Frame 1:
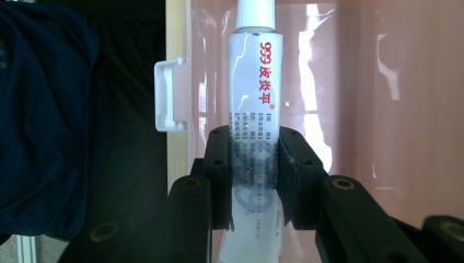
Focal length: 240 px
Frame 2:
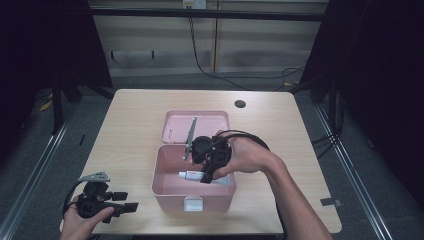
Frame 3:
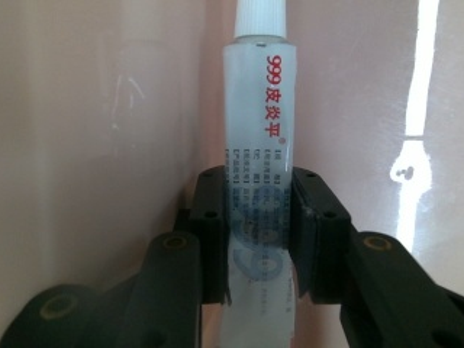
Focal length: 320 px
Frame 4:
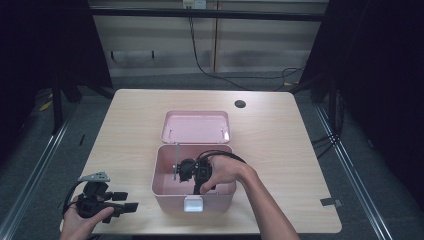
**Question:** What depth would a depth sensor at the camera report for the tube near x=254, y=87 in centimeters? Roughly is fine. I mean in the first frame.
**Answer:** about 9 cm

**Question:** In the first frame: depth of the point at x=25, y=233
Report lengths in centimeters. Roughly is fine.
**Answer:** about 32 cm

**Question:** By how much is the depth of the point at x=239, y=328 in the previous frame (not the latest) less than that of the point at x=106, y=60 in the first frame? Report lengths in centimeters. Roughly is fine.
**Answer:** 23 cm

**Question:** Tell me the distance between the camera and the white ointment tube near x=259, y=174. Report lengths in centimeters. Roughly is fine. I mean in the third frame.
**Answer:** about 9 cm

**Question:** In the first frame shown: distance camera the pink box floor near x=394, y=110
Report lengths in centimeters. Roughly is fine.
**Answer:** about 24 cm

